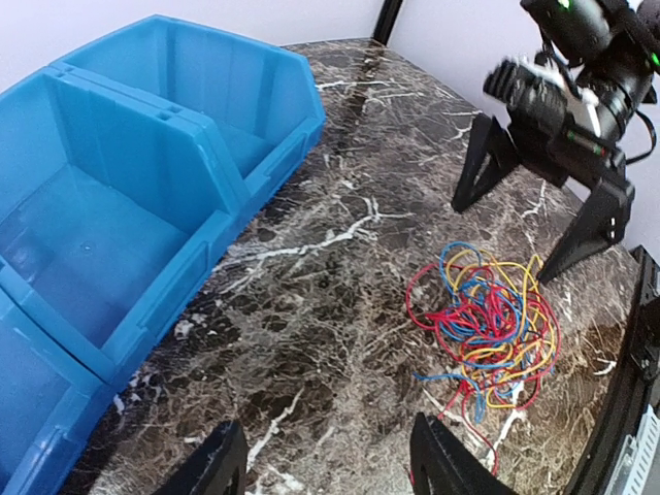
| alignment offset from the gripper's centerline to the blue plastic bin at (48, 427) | 14.9cm left, then 5.5cm down |
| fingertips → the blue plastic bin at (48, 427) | 16.0cm |
